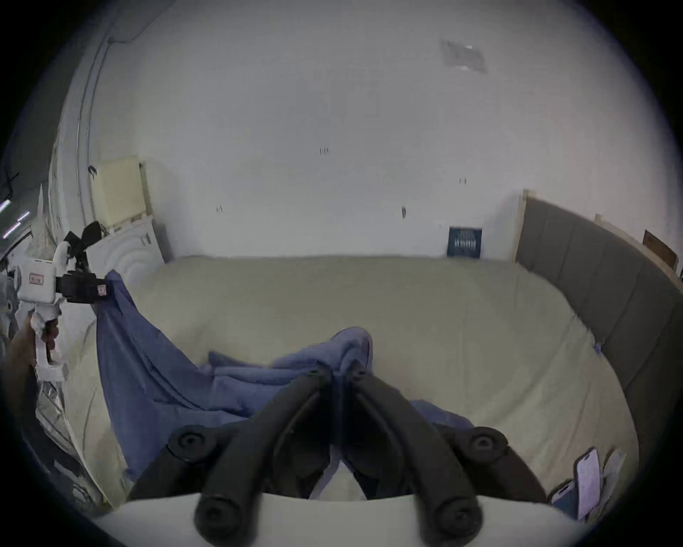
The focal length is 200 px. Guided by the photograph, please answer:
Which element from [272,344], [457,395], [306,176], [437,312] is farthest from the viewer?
[306,176]

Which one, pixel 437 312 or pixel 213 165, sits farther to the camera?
pixel 213 165

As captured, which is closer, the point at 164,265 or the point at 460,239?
the point at 460,239

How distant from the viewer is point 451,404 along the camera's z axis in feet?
0.903

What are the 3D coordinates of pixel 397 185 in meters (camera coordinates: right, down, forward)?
(0.240, -0.381, 0.793)

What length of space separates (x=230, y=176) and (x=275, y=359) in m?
0.949

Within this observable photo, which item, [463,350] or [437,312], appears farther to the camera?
[437,312]

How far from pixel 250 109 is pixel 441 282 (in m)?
1.144

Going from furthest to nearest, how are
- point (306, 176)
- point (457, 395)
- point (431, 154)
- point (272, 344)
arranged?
point (306, 176), point (431, 154), point (272, 344), point (457, 395)

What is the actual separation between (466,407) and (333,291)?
0.492m

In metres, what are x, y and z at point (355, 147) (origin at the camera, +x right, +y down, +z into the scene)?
(0.057, -0.534, 0.745)

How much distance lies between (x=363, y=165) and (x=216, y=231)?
2.980ft

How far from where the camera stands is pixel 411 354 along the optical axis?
397 millimetres

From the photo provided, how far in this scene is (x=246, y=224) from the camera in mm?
991

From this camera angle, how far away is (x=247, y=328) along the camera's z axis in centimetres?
50.1

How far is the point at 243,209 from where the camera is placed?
955mm

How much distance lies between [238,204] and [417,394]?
1103 mm

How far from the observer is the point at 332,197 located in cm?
86.2

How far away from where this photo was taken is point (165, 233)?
1.134 m

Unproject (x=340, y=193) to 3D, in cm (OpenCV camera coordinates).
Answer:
(-0.4, -35.7, 84.9)

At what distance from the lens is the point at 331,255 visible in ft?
3.107

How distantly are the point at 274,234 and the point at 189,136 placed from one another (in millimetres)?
844

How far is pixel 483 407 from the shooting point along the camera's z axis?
0.250 metres
